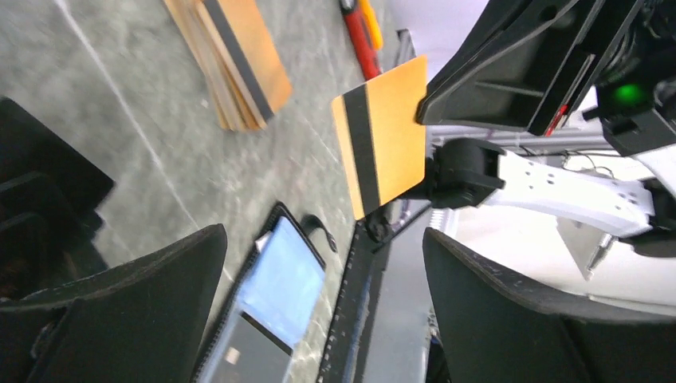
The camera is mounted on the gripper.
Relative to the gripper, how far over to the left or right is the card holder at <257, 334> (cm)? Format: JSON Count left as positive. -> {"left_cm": 5.2}
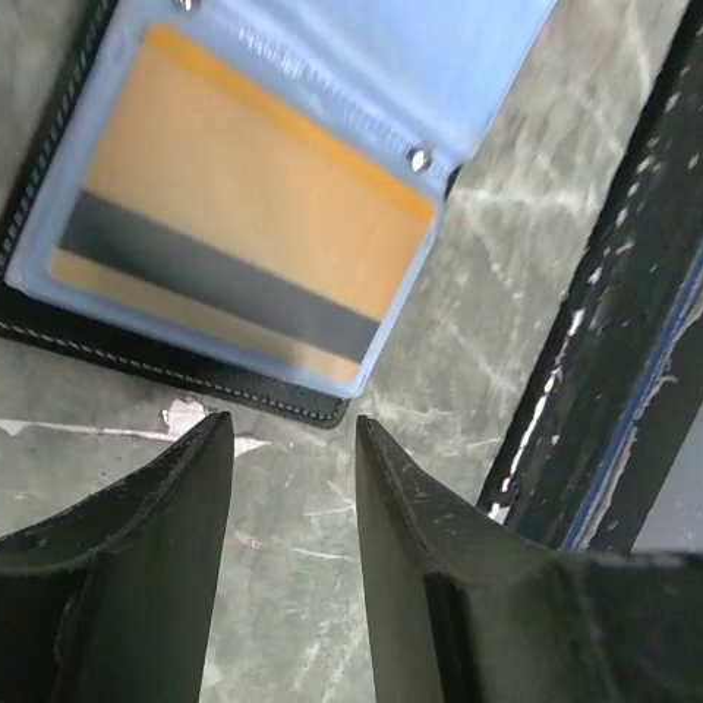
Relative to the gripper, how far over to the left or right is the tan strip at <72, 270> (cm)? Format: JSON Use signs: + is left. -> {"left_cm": 4.4}
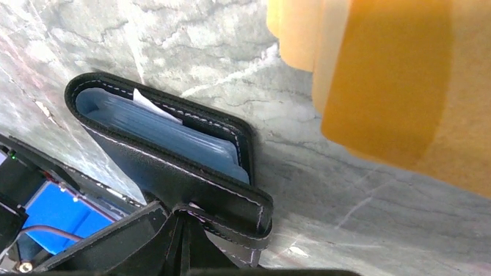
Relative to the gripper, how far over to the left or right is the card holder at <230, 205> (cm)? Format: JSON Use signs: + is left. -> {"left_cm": -1.7}
